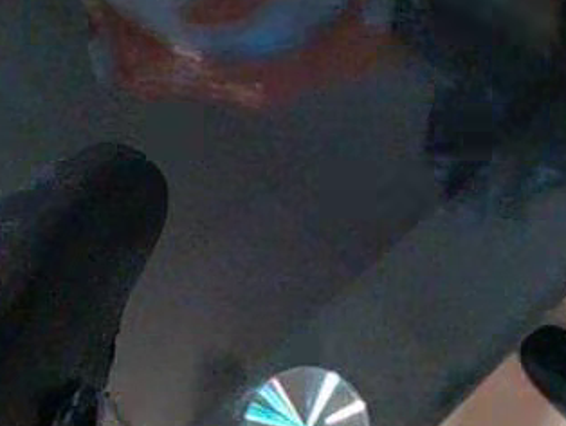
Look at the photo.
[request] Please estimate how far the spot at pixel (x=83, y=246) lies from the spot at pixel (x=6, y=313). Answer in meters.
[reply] My estimate is 0.015 m.
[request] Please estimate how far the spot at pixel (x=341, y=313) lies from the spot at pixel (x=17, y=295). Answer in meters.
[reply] My estimate is 0.118 m.
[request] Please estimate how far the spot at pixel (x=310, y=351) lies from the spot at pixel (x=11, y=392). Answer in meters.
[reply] My estimate is 0.114 m.
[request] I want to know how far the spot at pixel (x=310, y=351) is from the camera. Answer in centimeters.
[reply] The depth is 17.5 cm.
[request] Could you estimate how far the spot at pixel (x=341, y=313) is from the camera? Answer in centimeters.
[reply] The depth is 17.9 cm.
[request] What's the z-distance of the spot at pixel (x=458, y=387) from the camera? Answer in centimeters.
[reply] About 17.2 cm.
